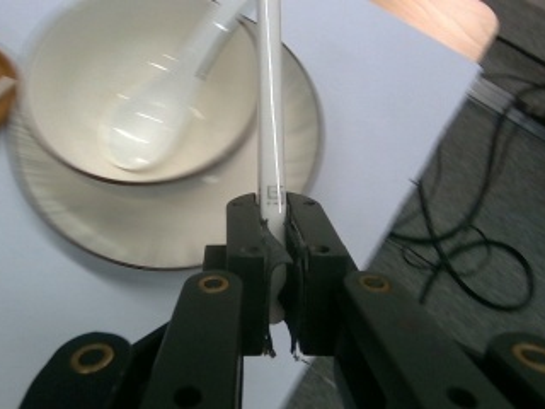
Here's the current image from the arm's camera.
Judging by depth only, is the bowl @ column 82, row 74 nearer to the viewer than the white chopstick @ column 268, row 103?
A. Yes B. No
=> B
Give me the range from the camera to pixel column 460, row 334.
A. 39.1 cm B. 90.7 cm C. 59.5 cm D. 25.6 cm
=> B
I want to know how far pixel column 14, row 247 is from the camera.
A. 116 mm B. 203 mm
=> B
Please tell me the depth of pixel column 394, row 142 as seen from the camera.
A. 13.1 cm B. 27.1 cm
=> B
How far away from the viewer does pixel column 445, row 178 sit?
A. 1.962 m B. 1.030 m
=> B
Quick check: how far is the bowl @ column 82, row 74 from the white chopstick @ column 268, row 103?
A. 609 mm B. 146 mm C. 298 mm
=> B
